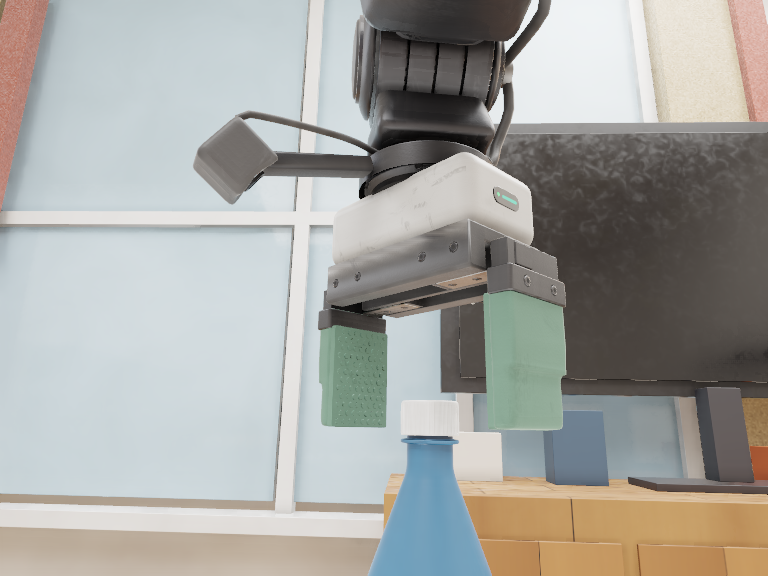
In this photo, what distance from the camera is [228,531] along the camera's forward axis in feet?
4.875

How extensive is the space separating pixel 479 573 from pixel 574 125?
5.067ft

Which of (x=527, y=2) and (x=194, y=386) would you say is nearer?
(x=527, y=2)

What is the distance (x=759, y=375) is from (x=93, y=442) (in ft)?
6.381

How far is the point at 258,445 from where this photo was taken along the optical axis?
1.625 m

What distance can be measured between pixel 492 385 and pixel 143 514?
5.380 feet

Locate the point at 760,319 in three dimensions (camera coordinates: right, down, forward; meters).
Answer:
(0.993, 0.083, 1.354)

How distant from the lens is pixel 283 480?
5.144 feet

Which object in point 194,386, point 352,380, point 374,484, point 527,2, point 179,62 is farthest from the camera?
point 179,62

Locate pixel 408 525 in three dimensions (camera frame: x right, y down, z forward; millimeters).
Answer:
(11, 103, 222)

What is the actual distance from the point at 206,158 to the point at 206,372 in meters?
1.615

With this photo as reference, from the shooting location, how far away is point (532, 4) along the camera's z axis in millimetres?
2013

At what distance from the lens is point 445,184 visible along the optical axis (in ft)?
0.717

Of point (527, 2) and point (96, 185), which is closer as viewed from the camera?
point (527, 2)

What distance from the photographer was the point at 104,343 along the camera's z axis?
5.684 ft

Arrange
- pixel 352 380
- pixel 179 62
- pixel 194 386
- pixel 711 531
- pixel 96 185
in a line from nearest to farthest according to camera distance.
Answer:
pixel 352 380 < pixel 711 531 < pixel 194 386 < pixel 96 185 < pixel 179 62

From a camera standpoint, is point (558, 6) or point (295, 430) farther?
point (558, 6)

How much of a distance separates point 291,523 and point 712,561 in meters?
1.039

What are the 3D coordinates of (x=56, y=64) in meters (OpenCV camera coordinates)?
(-1.299, -0.887, 2.037)

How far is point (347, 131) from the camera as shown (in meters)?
1.902

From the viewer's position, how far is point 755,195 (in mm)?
1444

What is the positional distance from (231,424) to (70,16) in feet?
5.884

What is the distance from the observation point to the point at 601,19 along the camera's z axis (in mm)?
1981
